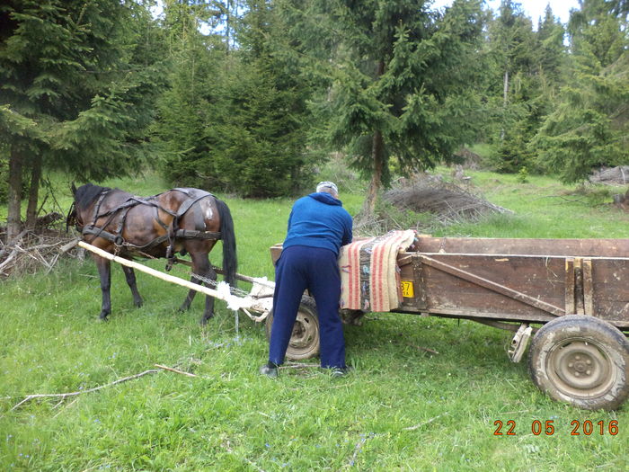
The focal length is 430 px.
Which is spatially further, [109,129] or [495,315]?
[109,129]

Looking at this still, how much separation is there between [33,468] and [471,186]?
56.2 feet

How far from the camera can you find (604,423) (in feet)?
10.6

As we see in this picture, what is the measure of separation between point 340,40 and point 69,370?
9.81 m

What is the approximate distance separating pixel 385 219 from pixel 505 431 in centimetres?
819

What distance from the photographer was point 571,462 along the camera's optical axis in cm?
286

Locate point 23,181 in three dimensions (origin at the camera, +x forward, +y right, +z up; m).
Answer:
(9.50, -6.40, 1.21)

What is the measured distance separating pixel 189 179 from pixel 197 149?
1.36 meters

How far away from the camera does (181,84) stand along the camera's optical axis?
19109 mm

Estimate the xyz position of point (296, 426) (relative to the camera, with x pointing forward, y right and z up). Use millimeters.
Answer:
(3338, -142, -1474)

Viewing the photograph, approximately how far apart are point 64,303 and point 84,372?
8.72 feet

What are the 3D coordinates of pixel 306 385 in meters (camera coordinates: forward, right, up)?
(4.01, -0.07, -1.39)

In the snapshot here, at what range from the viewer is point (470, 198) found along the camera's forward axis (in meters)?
12.7

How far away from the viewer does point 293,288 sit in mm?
4156

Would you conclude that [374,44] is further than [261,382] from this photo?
Yes

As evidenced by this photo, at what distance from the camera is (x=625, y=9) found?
15.8 m

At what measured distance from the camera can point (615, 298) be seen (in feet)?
11.1

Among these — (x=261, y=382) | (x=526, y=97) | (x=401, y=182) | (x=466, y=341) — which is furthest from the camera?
(x=526, y=97)

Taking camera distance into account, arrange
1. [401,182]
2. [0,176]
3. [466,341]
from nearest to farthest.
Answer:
[466,341] < [0,176] < [401,182]

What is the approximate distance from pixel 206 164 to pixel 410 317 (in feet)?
47.4

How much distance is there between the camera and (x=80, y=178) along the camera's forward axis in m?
8.51

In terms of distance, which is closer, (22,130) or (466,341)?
(466,341)

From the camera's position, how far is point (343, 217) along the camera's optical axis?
4.41 m
